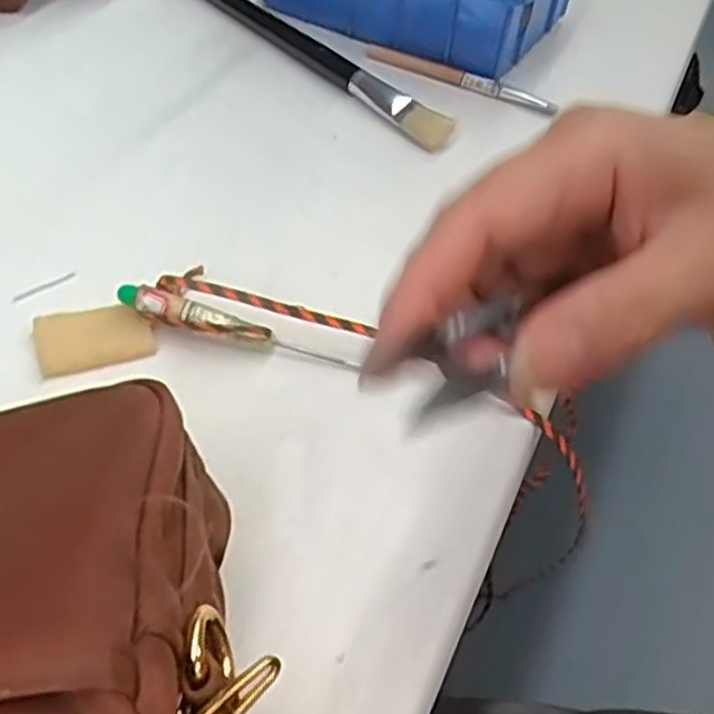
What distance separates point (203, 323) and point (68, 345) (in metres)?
0.056

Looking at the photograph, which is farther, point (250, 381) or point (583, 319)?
point (250, 381)

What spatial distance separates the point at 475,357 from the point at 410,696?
12.8cm

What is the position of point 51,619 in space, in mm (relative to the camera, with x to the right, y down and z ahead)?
(-56, 49, 154)

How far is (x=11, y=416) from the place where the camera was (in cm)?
21.9

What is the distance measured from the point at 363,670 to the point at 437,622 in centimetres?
3.0

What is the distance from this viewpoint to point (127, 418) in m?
0.205

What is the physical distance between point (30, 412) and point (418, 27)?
1.300ft

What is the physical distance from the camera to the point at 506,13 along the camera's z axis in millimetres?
469

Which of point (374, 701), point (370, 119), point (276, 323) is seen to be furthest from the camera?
point (370, 119)

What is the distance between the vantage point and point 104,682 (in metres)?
0.149

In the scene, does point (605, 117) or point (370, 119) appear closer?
point (605, 117)

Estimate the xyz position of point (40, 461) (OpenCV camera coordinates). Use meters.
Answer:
(-0.074, 0.024, 0.192)

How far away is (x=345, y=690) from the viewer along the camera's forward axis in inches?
10.31

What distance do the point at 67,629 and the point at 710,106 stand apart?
2.542 meters

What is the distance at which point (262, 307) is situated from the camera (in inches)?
13.63

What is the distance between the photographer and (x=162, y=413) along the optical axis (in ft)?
0.698

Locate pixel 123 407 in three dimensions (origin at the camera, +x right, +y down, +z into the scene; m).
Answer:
(-0.060, 0.013, 0.210)

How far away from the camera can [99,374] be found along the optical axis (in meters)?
0.336

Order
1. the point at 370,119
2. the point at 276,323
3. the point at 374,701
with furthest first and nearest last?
the point at 370,119 > the point at 276,323 > the point at 374,701

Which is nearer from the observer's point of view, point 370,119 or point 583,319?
point 583,319

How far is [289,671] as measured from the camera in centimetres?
26.3

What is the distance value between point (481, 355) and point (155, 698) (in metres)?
0.103
